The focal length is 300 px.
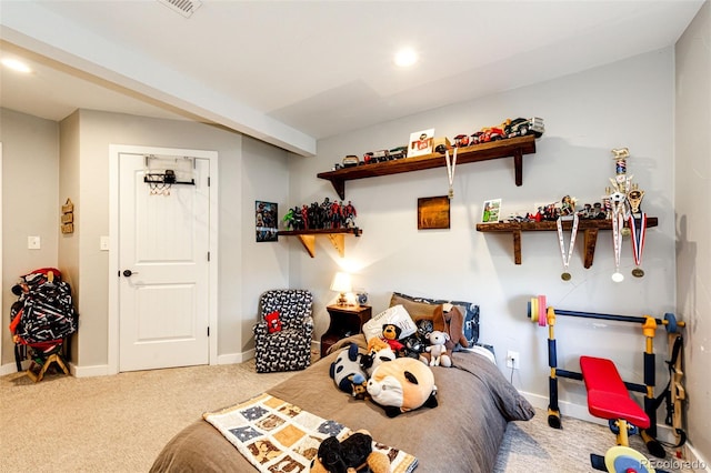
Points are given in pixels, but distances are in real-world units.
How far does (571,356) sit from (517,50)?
215 cm

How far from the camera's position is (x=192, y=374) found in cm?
293

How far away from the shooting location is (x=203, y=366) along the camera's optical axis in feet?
10.3

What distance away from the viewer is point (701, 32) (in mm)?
1616

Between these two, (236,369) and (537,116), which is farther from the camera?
(236,369)

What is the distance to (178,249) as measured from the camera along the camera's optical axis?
3.14 metres

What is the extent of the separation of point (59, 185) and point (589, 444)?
16.7ft

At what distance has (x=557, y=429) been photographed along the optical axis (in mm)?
2043

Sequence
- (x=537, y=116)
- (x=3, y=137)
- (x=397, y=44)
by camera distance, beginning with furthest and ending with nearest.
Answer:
(x=3, y=137)
(x=537, y=116)
(x=397, y=44)

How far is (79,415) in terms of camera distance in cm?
221

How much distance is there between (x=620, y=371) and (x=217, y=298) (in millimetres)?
3470

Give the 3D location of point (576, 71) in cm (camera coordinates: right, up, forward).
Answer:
(160, 119, 220)

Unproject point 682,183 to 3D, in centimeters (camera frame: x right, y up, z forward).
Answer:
(195, 31, 180)

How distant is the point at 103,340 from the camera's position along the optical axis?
2.94 meters

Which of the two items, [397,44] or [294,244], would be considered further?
[294,244]

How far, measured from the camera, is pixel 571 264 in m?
2.20

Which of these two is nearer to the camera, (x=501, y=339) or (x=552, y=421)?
(x=552, y=421)

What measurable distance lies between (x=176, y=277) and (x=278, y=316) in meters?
1.12

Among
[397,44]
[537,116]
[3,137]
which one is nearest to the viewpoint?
[397,44]

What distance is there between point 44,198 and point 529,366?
481cm

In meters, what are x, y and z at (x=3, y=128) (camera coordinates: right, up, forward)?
(-3.34, 1.03, 2.88)

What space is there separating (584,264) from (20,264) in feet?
16.3

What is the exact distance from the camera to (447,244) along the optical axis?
271cm
